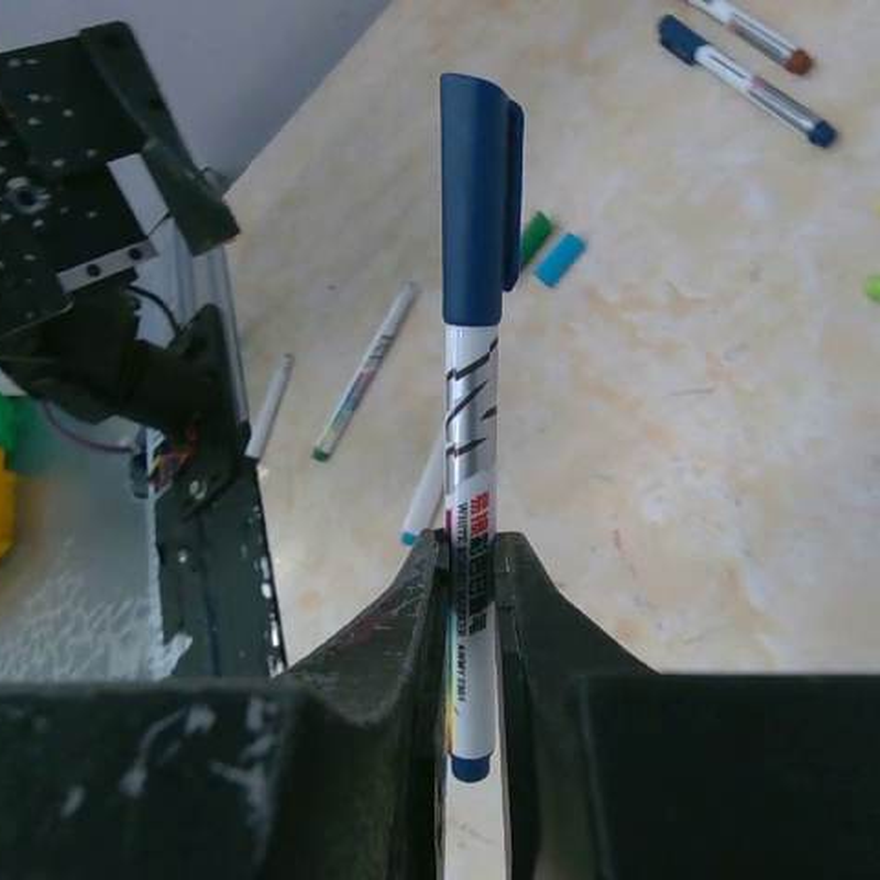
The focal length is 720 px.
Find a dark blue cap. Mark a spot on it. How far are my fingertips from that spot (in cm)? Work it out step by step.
Where the fingertips would meet: at (482, 543), depth ≈ 14.9 cm
Dark blue cap: at (483, 123), depth ≈ 11.8 cm
Forward = object depth - fingertip depth = 11.8 - 14.9 = -3.1 cm
Right of the fingertips ≈ 0.1 cm
Down from the fingertips ≈ -7.4 cm
Distance = √(forward² + right² + down²) = √((-3.1)² + 0.1² + (-7.4)²) = 8.0 cm
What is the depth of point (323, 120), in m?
0.63
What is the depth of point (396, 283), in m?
0.49
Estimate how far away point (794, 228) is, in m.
0.32
